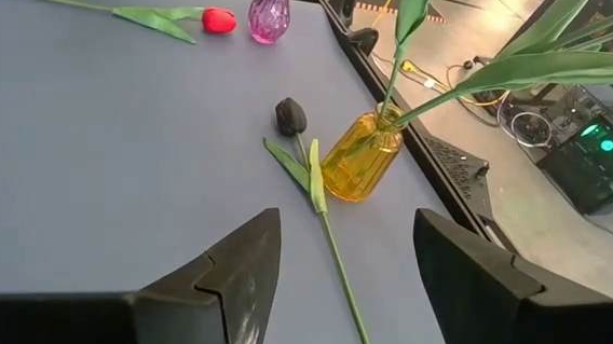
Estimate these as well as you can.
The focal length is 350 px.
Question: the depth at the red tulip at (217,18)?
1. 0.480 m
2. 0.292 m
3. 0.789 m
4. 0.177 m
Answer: 1. 0.480 m

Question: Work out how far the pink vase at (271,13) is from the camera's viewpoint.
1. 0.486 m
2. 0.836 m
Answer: 1. 0.486 m

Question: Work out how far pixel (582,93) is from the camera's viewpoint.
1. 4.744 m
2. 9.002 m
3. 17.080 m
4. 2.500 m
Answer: 4. 2.500 m

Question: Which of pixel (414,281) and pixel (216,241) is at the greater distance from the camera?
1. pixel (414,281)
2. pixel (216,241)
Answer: 1. pixel (414,281)

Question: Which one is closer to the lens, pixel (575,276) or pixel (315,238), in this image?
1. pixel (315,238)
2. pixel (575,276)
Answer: 1. pixel (315,238)

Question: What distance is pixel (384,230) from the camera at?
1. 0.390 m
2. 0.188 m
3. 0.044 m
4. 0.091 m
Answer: 1. 0.390 m

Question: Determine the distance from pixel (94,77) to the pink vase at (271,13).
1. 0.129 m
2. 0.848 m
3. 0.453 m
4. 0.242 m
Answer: 4. 0.242 m

